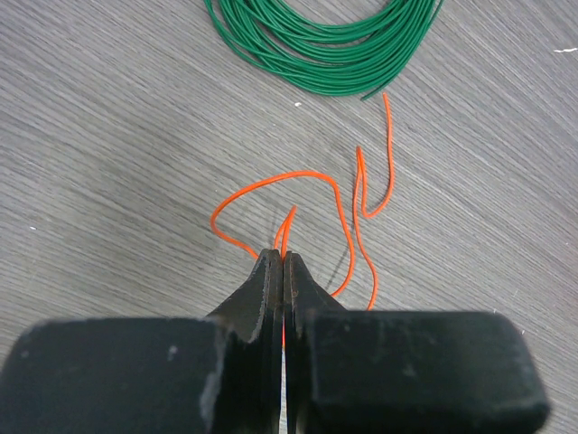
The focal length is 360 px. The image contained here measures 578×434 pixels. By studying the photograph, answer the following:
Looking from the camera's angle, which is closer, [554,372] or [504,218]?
[504,218]

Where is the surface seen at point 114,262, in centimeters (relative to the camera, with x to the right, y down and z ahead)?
(-8.8, 2.2, 17.7)

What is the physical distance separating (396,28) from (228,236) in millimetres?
157

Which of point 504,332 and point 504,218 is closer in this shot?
point 504,332

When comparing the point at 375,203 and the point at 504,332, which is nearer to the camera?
the point at 504,332

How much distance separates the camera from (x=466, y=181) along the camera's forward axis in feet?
0.79

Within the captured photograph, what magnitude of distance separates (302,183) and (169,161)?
2.88 inches

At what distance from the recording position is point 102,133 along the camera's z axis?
0.564 feet

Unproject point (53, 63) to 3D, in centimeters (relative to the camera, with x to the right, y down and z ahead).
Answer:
(-11.1, -7.3, 16.4)

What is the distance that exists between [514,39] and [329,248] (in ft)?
0.65

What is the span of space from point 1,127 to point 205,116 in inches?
3.61

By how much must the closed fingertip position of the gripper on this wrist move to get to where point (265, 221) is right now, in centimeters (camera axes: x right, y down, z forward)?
(-1.1, -1.7, 5.0)

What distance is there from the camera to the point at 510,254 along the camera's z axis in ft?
0.84

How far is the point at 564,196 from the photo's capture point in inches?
10.62

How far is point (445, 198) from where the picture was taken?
0.773 feet

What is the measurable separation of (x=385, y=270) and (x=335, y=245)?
0.128ft

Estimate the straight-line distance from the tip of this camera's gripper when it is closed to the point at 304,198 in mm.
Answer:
65

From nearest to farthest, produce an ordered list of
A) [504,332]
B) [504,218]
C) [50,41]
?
[504,332]
[50,41]
[504,218]

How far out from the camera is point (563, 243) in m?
0.27

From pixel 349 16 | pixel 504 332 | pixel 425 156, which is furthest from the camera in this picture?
pixel 425 156

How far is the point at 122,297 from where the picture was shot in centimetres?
17.9

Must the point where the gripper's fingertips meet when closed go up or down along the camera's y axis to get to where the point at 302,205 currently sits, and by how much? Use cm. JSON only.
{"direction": "up", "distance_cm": 2.6}

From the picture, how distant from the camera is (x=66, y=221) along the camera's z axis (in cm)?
16.9

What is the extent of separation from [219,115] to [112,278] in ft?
0.33

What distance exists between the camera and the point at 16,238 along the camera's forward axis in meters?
0.16

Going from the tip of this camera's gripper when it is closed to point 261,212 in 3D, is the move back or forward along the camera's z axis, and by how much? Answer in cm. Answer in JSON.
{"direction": "forward", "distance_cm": 4.9}

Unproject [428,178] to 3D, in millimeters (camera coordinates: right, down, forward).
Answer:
(91, -26, 231)
